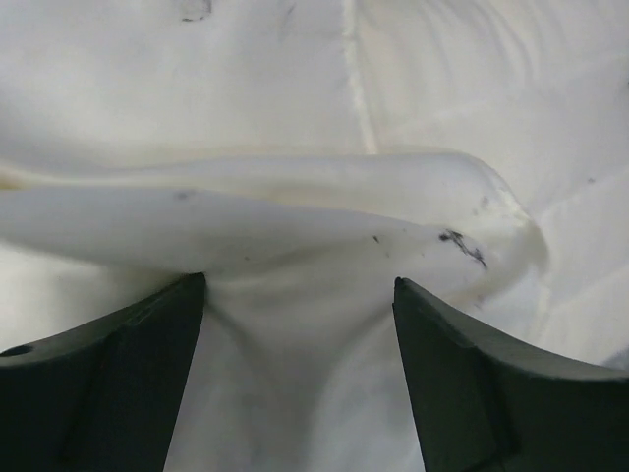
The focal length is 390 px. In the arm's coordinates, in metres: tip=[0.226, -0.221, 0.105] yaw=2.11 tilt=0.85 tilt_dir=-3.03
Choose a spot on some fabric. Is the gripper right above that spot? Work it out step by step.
Fabric: at (302, 151)
Where the gripper would land: (292, 281)
Error right in the picture ≈ 0.008 m
Error up in the picture ≈ 0.052 m
Picture right, in the arm's axes = (cos(yaw), sin(yaw)) = (cos(2.11), sin(2.11)) = (-0.513, 0.858)
Picture up, in the arm's axes = (-sin(yaw), cos(yaw)) = (-0.858, -0.513)
Move = error right · picture right + error up · picture up = 0.008 · (-0.513, 0.858) + 0.052 · (-0.858, -0.513) = (-0.049, -0.020) m
Target = tip + move = (0.226, -0.221) + (-0.049, -0.020) = (0.177, -0.241) m
Distance to move = √((-0.049)² + (-0.020)²) = 0.053 m
Lined up (within 0.02 m)? 0.053 ≥ 0.02, so no
